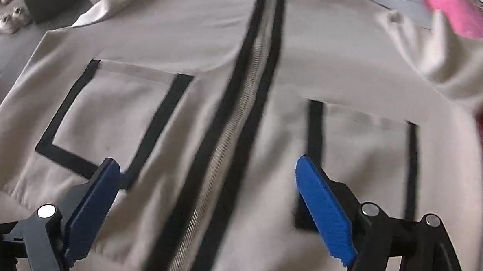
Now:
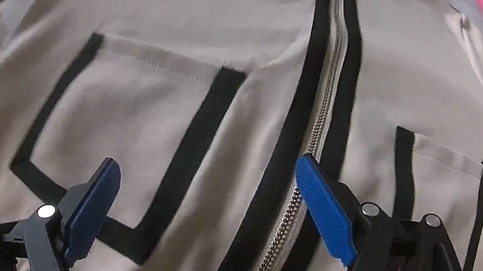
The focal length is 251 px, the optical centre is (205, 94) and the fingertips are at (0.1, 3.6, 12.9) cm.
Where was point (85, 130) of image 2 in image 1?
[90, 120]
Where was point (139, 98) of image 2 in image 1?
[124, 97]
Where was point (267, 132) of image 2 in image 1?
[207, 110]
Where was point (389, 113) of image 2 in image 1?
[303, 91]
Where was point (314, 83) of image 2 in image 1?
[240, 77]
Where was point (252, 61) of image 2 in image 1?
[198, 68]
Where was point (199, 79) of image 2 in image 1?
[163, 82]
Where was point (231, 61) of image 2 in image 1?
[184, 70]
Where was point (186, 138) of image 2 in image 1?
[155, 117]
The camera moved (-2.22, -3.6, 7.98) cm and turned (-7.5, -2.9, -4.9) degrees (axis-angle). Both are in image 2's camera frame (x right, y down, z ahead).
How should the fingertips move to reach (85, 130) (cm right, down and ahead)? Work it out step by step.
Same point in image 1: (90, 120)
Lens distortion: significant, but it mostly cancels in the depth
With the camera's turn undone = (90, 120) rotated by (7.5, 2.9, 4.9) degrees = (105, 78)
Disparity in y = 78 - 130 = -52 px
Pixels from centre = 78 - 94 = -16 px
Depth = (focal length * move down - pixels from centre * move ahead) / disparity = (251 * (-3.6) - (-16) * 7.98) / (-52) = (-903.6 - (-127.68)) / (-52) = -775.92 / (-52) = 14.9 cm
Right of the camera ≈ -7.8 cm
Down from the camera ≈ 2.3 cm
From the fingertips = (right, down, depth) - fingertips = (-7.8, 2.3, 14.9) - (0.1, 3.6, 12.9) = (-7.9, -1.3, 2.0) cm
Between the fingers? no
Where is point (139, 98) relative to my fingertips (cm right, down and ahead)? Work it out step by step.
Same point in image 1: (124, 97)
Lens distortion: small
With the camera's turn undone = (124, 97) rotated by (7.5, 2.9, 4.9) degrees = (139, 58)
Disparity in y = 58 - 98 = -40 px
Pixels from centre = 58 - 94 = -36 px
Depth = (focal length * move down - pixels from centre * move ahead) / disparity = (251 * (-3.6) - (-36) * 7.98) / (-40) = (-903.6 - (-287.28)) / (-40) = -616.32 / (-40) = 15.4 cm
Right of the camera = (x - centre x) * depth / focal length = (139 - 205) * 15.4 / 251 = -4.0 cm
Down from the camera = (y - centre y) * depth / focal length = (98 - 94) * 15.4 / 251 = 0.2 cm
From the fingertips = (right, down, depth) - fingertips = (-4.0, 0.2, 15.4) - (0.1, 3.6, 12.9) = (-4.1, -3.4, 2.5) cm
Between the fingers? no
